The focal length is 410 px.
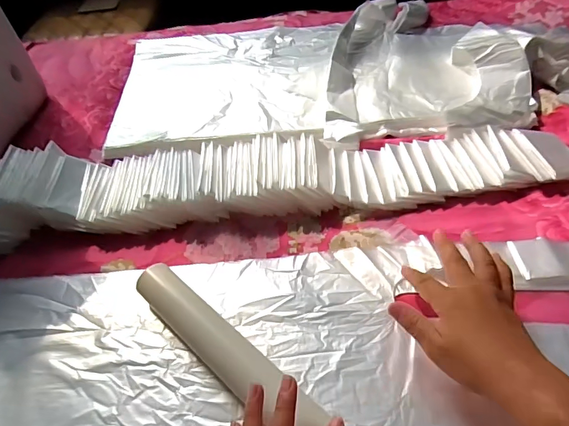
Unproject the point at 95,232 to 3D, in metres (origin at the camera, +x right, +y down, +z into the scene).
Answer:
(-0.223, 0.022, 0.485)

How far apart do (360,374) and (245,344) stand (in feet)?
0.351

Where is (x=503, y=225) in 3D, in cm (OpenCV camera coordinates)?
(24.4, 1.4, 46.0)

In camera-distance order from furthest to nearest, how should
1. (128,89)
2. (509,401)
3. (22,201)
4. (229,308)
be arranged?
(128,89) > (22,201) > (229,308) > (509,401)

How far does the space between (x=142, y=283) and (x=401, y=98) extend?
1.396 ft

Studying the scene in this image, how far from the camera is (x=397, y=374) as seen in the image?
36.7 cm

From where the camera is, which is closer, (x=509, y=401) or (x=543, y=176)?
(x=509, y=401)

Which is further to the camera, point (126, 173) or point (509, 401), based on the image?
point (126, 173)

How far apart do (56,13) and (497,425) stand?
1600mm

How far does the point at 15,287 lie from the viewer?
0.457 m

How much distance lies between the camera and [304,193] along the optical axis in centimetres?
46.8

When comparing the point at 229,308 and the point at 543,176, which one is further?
the point at 543,176

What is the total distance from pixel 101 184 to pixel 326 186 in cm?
27.4

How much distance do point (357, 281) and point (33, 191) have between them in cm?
38.7

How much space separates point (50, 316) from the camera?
430 millimetres

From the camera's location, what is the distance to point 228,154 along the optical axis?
0.504 m

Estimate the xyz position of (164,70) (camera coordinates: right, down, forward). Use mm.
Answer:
(-200, -238, 685)

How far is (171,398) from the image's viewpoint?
0.370m

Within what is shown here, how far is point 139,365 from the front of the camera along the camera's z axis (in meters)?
0.390

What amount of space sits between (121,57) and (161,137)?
299mm

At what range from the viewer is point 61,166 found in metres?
0.510

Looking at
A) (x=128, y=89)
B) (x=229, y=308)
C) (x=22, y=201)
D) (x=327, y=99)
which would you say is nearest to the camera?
(x=229, y=308)

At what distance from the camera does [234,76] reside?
2.173 ft
